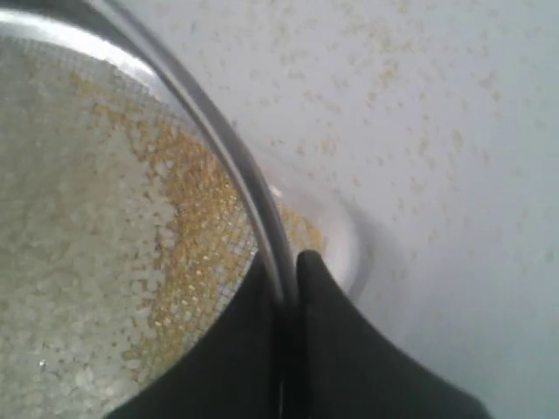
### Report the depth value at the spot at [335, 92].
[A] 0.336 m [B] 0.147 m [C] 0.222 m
[C]

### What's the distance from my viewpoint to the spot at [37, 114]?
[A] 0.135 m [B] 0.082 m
[A]

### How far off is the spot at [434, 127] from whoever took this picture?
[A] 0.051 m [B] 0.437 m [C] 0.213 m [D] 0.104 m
[C]

